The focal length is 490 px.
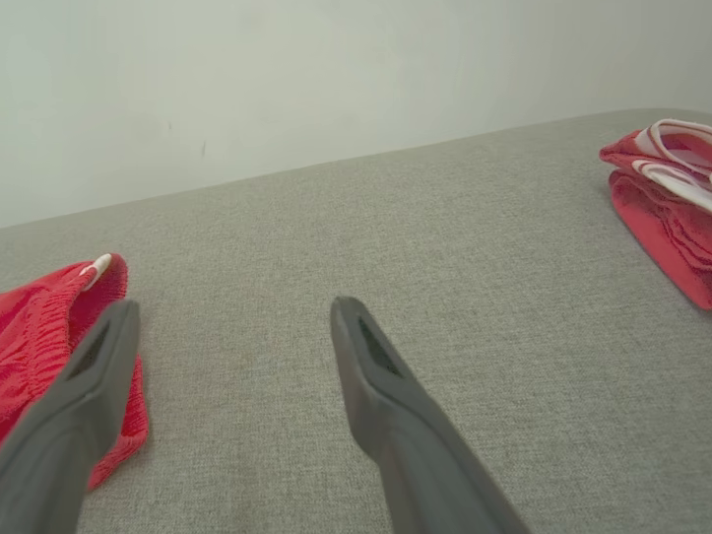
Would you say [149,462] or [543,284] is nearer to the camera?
[149,462]

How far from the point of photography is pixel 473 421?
0.199 metres

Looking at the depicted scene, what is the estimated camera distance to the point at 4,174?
58.0cm

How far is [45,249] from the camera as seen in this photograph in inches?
14.27

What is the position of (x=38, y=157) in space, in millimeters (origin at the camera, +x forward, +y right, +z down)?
(579, -415, -149)

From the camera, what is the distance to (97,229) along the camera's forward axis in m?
0.392

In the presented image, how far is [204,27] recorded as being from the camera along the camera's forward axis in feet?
1.793

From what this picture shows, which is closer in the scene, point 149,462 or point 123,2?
point 149,462

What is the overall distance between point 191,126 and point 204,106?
0.096ft

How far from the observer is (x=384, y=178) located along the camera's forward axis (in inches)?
15.77

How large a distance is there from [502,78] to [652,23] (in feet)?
0.531

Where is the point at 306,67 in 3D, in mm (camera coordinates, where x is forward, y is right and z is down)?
(581, -59, -233)

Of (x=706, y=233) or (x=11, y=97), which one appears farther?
(x=11, y=97)

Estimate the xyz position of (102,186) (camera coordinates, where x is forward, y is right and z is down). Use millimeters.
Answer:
(608, -339, -111)

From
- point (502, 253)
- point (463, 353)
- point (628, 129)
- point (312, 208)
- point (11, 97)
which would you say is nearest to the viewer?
point (463, 353)

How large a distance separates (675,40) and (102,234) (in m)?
0.648

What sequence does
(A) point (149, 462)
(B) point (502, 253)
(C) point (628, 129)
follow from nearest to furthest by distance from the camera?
(A) point (149, 462) < (B) point (502, 253) < (C) point (628, 129)

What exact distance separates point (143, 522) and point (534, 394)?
162 millimetres

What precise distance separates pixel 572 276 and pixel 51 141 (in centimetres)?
60.9

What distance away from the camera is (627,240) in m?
0.288

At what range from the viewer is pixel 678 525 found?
0.166m

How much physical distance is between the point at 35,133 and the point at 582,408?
25.83 inches

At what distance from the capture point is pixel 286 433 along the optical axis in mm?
196
